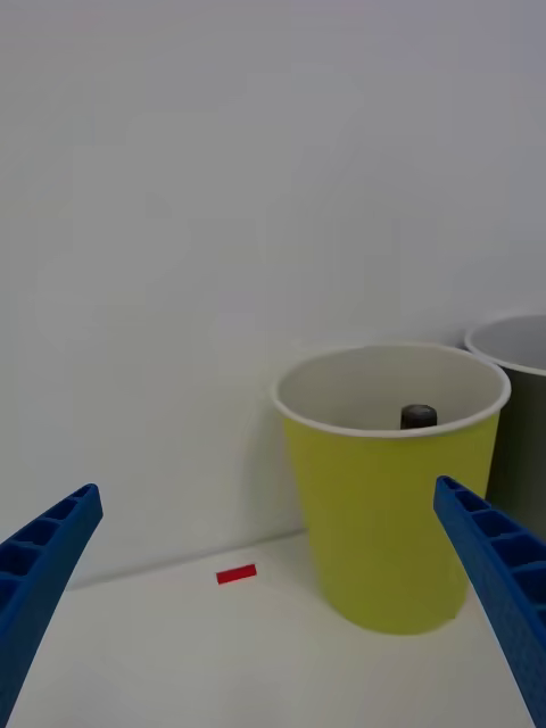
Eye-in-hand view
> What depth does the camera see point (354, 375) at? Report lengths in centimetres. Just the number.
49.8
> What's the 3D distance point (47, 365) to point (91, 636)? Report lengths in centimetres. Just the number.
28.9
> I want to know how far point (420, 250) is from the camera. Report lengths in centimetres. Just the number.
48.6
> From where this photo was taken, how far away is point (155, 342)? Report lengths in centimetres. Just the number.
45.1
